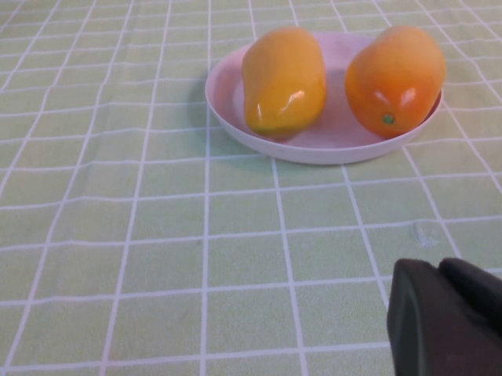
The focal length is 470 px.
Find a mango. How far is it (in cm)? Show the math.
Pixel: (283, 64)
Endpoints: (243, 85), (325, 80)
Size in pixels = √((325 − 243)² + (85 − 80)²) = 82 px
Actual size ≈ 6.0 cm
Distance from the camera = focal length × actual size ÷ size in pixels = 470 × 6.0 ÷ 82 = 34.4 cm
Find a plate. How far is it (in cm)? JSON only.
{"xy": [337, 140], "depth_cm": 36.0}
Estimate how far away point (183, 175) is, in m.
0.341
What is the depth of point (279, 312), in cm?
25.2
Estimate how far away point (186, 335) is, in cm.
24.4
